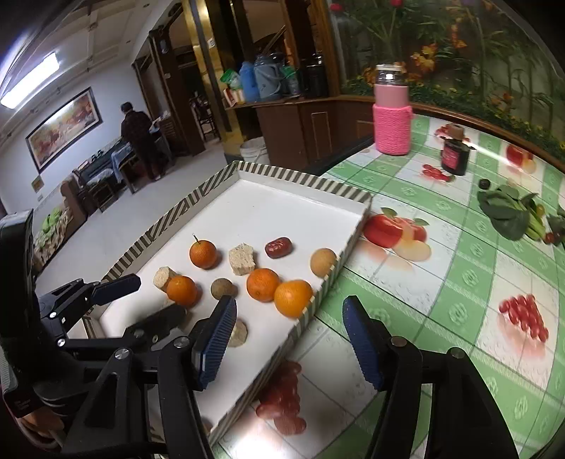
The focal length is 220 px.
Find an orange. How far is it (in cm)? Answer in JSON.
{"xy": [263, 281], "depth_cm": 18.7}
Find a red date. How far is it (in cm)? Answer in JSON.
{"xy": [279, 247], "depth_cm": 22.4}
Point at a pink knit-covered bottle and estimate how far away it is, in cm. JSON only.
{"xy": [391, 109], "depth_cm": 30.9}
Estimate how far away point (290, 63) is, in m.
1.167
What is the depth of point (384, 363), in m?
0.069
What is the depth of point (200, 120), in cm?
366.2
